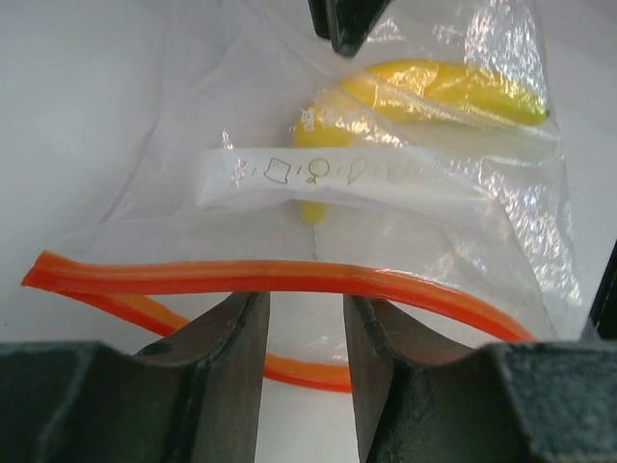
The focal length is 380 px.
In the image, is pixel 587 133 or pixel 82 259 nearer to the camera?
pixel 82 259

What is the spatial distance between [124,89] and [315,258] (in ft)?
0.514

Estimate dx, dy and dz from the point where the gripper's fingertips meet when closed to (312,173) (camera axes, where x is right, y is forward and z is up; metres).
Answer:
(0.003, 0.013, 0.044)

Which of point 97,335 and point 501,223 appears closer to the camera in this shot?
point 97,335

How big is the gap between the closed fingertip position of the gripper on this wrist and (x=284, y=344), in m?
0.057

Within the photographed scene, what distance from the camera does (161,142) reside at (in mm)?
217

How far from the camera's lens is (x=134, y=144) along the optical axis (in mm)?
216

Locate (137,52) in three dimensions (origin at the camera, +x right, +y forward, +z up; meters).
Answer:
(-0.111, 0.237, 0.115)

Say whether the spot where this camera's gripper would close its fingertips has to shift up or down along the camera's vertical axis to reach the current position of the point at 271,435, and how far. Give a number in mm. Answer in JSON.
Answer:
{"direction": "down", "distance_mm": 78}

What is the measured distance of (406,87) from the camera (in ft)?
0.690

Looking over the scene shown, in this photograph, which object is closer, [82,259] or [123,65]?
[82,259]

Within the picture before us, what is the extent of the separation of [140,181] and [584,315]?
0.262m

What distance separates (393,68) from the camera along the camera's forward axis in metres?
0.210

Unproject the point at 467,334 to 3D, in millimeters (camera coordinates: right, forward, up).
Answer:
(83, 200, -55)

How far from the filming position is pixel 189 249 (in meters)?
0.200

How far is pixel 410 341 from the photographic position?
0.258ft

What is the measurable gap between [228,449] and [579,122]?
0.289m

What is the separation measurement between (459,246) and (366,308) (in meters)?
0.132

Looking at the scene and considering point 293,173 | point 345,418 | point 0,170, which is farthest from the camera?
point 0,170

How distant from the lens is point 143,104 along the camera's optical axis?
0.225 m

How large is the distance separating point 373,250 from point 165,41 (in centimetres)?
18.8

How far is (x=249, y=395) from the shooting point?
10.0 centimetres

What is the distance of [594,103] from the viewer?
257 mm

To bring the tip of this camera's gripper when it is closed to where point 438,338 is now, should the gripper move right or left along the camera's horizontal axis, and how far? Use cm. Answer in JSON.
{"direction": "right", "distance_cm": 3.0}

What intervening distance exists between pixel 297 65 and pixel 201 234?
12.6cm

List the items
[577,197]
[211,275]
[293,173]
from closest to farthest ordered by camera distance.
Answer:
[211,275]
[293,173]
[577,197]

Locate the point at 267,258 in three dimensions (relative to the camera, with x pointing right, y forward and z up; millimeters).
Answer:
(-23, 201, -14)
